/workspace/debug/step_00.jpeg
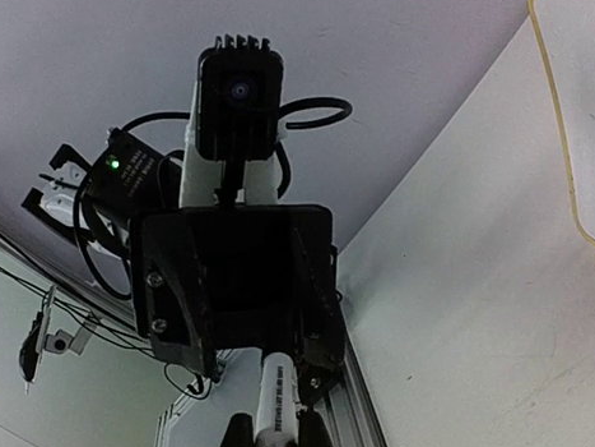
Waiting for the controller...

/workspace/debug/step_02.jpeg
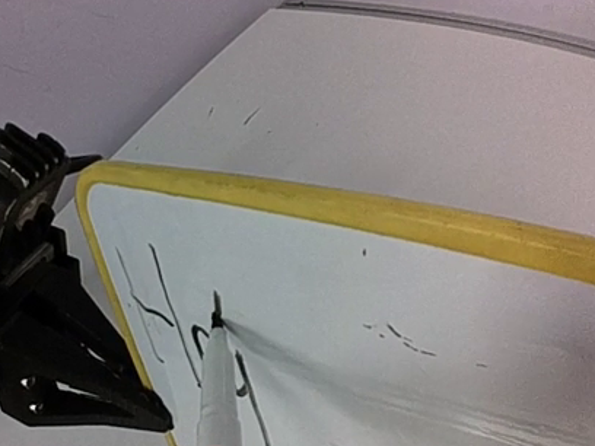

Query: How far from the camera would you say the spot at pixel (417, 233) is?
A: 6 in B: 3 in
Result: B: 3 in
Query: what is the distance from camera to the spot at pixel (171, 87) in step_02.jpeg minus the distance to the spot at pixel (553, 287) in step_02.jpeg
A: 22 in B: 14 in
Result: A: 22 in
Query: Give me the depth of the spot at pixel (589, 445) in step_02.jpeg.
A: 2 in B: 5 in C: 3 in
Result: C: 3 in
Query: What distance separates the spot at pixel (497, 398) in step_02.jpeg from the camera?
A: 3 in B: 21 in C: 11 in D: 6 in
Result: A: 3 in
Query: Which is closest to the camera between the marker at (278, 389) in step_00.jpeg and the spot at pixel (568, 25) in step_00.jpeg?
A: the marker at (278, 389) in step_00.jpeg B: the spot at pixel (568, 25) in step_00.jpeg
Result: A: the marker at (278, 389) in step_00.jpeg
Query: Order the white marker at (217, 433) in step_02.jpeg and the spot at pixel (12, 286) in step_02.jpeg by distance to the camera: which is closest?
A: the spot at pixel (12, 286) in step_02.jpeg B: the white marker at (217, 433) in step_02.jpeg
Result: B: the white marker at (217, 433) in step_02.jpeg
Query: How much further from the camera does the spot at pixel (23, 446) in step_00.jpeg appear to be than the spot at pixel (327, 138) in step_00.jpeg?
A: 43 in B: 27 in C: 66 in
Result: B: 27 in
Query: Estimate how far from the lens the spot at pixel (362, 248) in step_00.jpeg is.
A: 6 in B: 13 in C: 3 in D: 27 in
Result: D: 27 in
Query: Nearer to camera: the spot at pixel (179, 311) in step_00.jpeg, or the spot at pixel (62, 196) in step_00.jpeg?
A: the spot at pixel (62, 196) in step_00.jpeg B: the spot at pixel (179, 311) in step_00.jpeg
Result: B: the spot at pixel (179, 311) in step_00.jpeg
